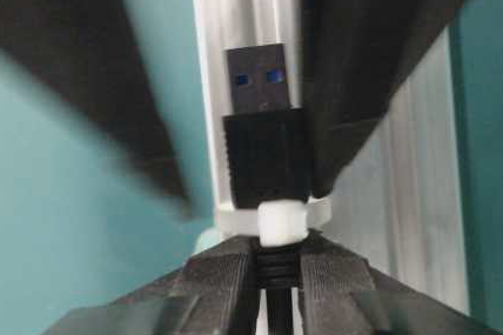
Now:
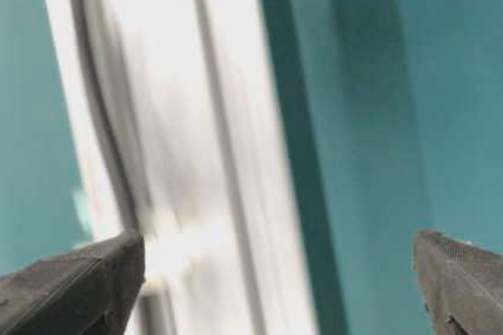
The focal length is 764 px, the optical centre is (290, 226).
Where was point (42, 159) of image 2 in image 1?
out of view
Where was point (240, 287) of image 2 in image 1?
out of view
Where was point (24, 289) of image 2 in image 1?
on the gripper
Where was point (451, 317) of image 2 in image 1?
on the gripper
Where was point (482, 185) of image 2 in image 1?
out of view
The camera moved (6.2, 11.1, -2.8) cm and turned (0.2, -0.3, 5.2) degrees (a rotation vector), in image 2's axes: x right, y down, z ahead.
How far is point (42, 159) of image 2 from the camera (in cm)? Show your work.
Match in image 1: out of view, so can't triangulate
Depth ~ 24.5 cm
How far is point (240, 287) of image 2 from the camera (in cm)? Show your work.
Match in image 1: out of view, so can't triangulate
Depth ~ 22.3 cm
